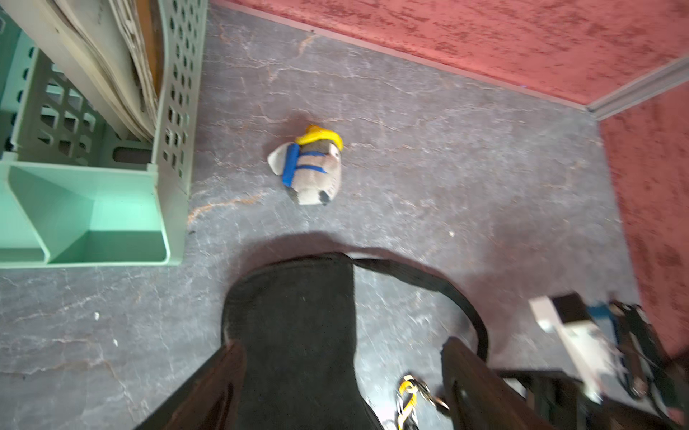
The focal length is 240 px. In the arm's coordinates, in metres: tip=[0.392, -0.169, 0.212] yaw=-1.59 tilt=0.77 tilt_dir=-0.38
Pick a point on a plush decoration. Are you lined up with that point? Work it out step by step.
Plush decoration: at (313, 169)
Going straight down, the gripper lands at: (290, 306)
Error right in the picture ≈ 0.015 m
Error up in the picture ≈ 0.131 m
Picture right, in the arm's axes = (cos(yaw), sin(yaw)) = (cos(-1.59), sin(-1.59)) = (-0.019, -1.000)
Picture up, in the arm's axes = (-sin(yaw), cos(yaw)) = (1.000, -0.019)
Move = error right × picture right + error up × picture up = 0.015 × (-0.019, -1.000) + 0.131 × (1.000, -0.019) = (0.131, -0.017) m
Goal = tip + move = (0.392, -0.169) + (0.131, -0.017) = (0.523, -0.186) m
Distance to move = √(0.131² + (-0.017)²) = 0.132 m
Lined up (within 0.02 m)? 0.132 ≥ 0.02, so no
